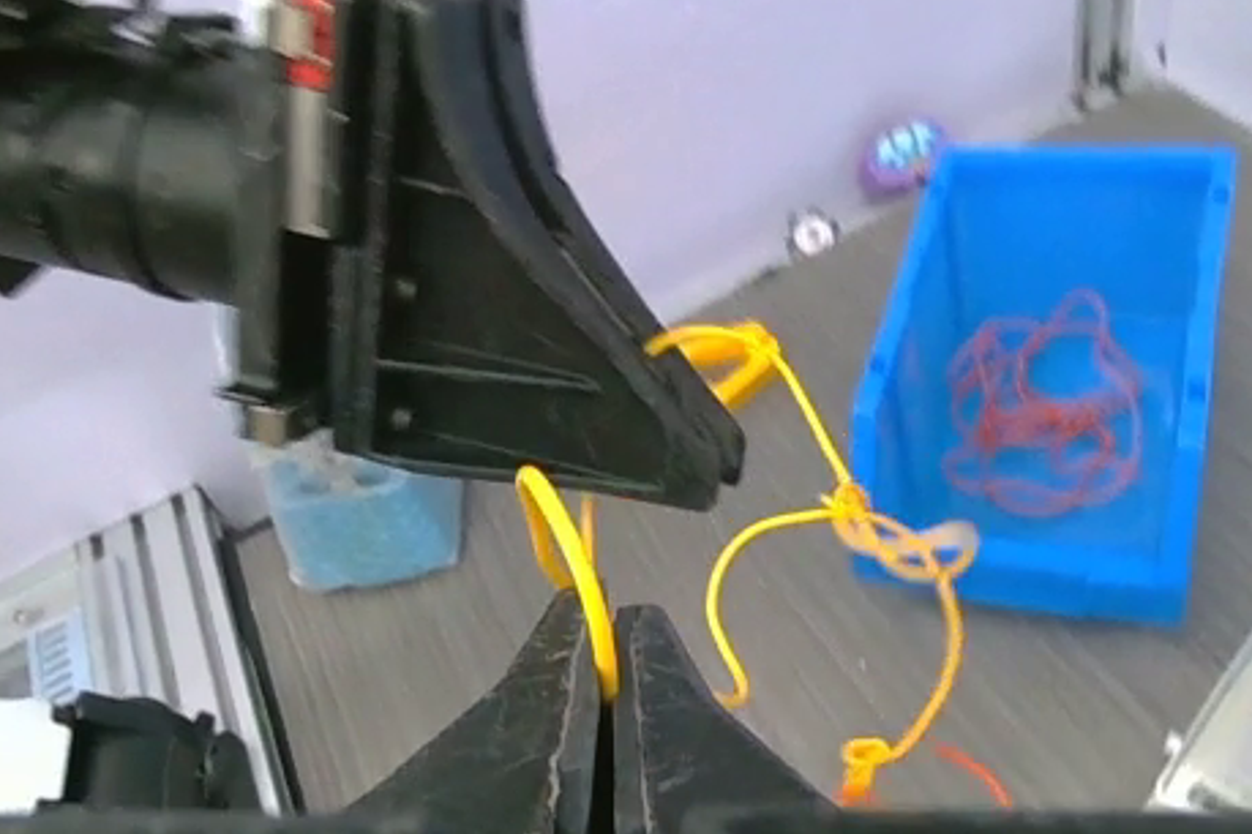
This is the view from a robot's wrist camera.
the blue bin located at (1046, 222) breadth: 148 mm.
